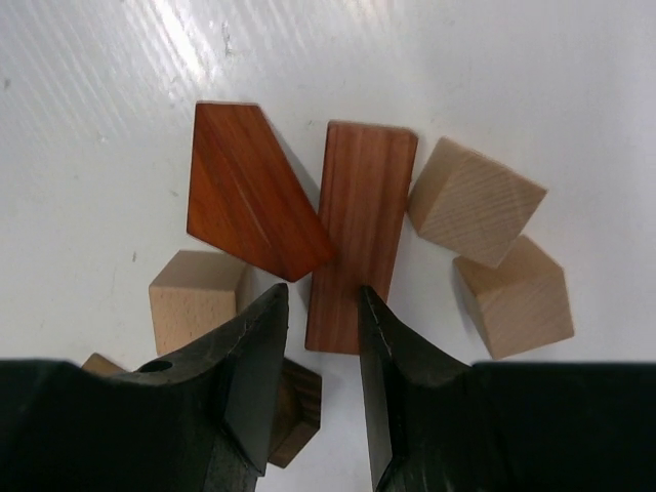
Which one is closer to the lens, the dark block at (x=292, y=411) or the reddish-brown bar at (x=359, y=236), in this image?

the reddish-brown bar

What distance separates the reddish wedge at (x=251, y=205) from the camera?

12.0 centimetres

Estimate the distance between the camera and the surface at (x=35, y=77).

13.4 centimetres

